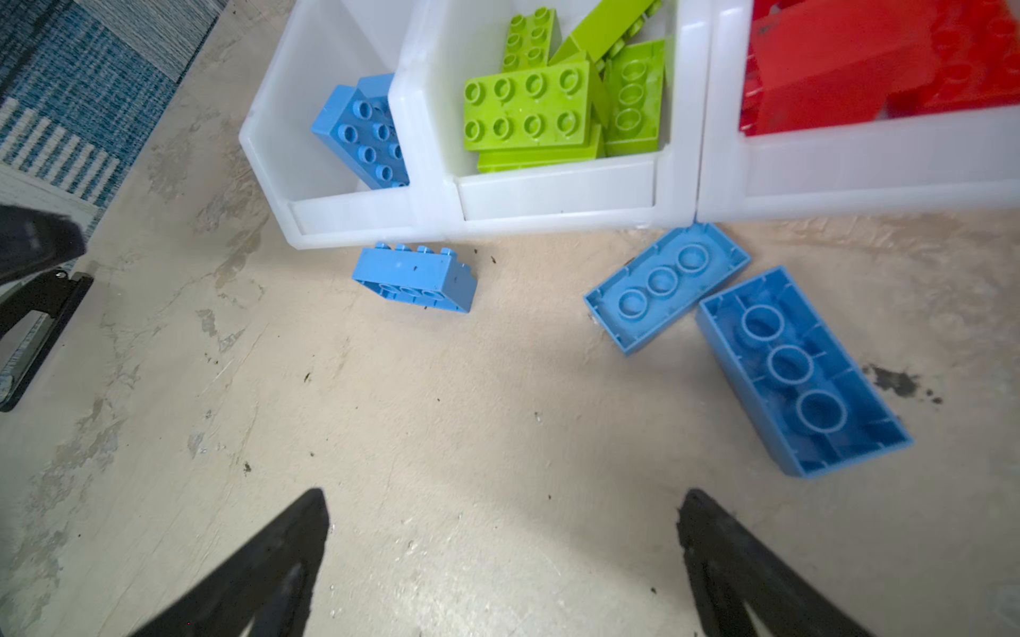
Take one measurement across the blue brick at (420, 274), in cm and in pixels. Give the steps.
True size: about 7.0 cm
Opposite edges: (356, 265), (476, 283)
Size in pixels = sqrt((476 - 356)^2 + (283 - 265)^2) = 121 px
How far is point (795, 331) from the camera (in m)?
0.132
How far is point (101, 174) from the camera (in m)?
0.497
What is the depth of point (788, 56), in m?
0.122
